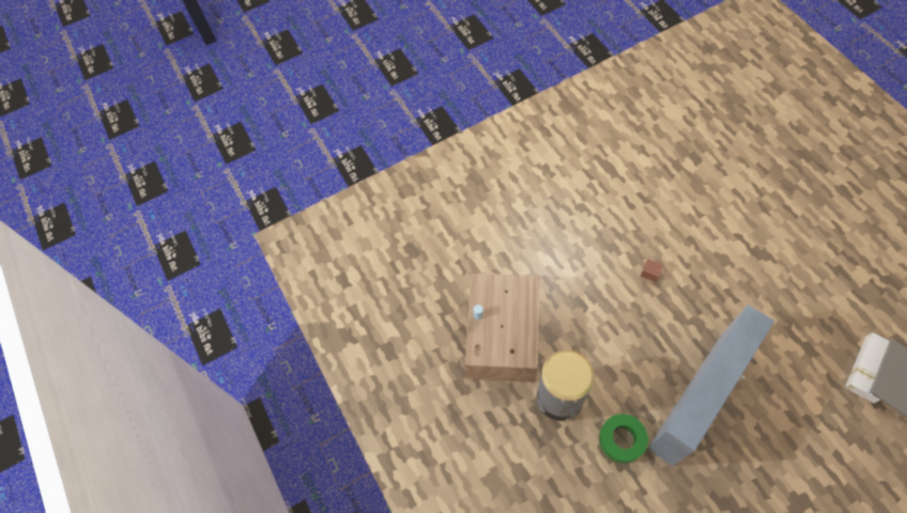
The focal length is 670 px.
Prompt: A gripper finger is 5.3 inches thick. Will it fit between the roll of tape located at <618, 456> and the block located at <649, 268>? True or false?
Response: true

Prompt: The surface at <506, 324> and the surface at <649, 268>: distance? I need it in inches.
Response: 9.9 inches

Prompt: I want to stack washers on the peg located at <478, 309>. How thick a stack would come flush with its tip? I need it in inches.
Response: 0.9 inches

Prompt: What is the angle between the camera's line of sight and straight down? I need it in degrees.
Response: 27 deg

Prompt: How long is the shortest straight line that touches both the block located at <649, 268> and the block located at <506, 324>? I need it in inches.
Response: 6.5 inches

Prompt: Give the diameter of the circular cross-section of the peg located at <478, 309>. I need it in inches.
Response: 0.5 inches

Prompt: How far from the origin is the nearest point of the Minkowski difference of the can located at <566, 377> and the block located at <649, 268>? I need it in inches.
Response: 8.0 inches

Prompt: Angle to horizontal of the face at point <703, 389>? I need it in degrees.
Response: 1 deg

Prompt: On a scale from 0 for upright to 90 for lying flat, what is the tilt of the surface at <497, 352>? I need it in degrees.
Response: 90 deg

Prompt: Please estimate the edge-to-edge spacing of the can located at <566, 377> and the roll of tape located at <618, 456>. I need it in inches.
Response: 1.4 inches

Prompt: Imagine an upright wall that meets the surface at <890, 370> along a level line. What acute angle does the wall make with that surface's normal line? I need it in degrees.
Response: 17 deg

